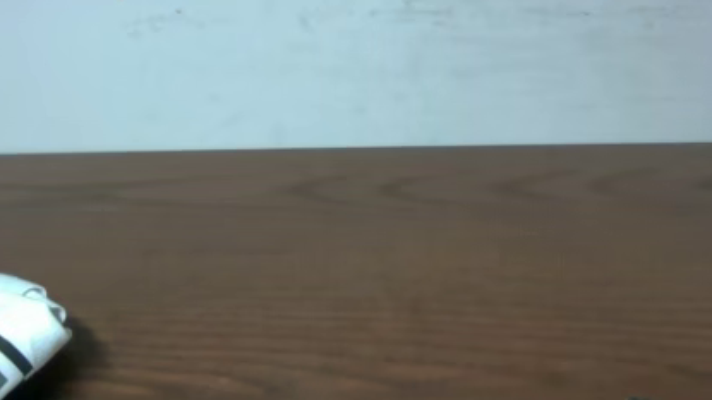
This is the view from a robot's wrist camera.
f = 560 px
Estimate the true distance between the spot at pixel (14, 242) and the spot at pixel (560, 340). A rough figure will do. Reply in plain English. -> Approximately 424 mm.
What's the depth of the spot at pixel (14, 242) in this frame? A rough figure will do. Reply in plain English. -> 450 mm or so.
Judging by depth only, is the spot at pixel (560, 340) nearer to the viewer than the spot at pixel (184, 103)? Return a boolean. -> True
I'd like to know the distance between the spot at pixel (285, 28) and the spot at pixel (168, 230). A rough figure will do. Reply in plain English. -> ~227 mm
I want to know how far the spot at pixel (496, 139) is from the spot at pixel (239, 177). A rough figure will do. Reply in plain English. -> They're about 279 mm apart.
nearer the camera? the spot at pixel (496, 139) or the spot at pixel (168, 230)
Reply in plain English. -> The spot at pixel (168, 230) is closest.
